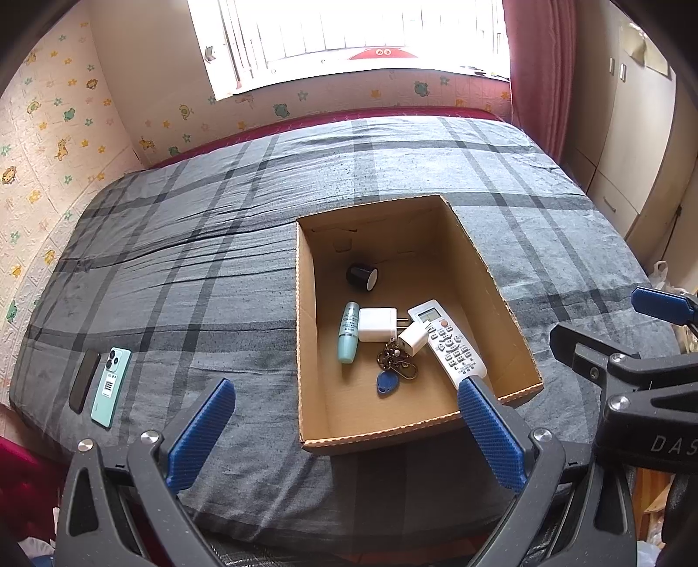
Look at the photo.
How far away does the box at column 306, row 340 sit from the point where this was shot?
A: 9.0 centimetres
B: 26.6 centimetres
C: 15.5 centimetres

B

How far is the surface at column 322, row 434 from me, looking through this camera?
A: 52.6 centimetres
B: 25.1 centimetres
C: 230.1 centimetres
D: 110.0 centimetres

B

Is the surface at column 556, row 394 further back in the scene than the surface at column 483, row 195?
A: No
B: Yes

A

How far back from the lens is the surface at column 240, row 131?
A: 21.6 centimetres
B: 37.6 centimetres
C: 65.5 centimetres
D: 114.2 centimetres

D

